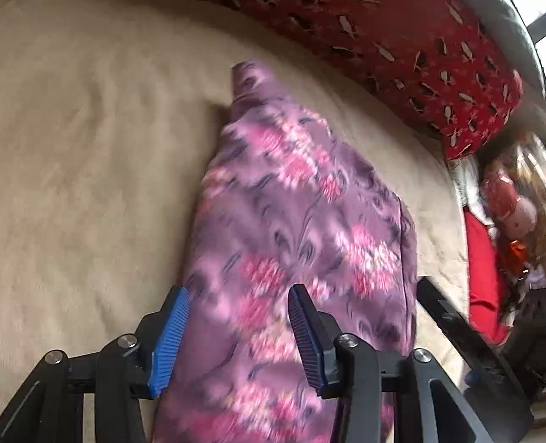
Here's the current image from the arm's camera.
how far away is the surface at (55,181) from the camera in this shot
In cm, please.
11.8 centimetres
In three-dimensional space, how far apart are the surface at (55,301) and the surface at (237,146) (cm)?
14.8 centimetres
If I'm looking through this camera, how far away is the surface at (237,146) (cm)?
16.3 centimetres
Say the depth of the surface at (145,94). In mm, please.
168 millimetres
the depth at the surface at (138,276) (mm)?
131 millimetres
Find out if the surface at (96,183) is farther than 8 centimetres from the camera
yes
